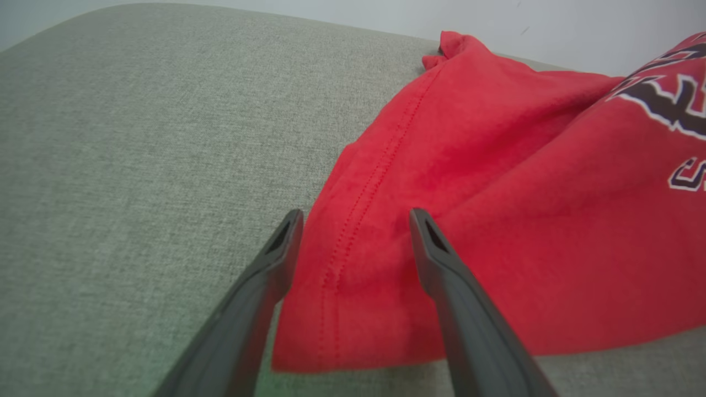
Q: depth of the surface at (x=378, y=133)
Give it in metres.
A: Roughly 0.140 m.
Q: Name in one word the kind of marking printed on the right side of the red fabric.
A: lettering
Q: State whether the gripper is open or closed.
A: It is open
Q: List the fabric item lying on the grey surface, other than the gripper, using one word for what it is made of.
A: cloth
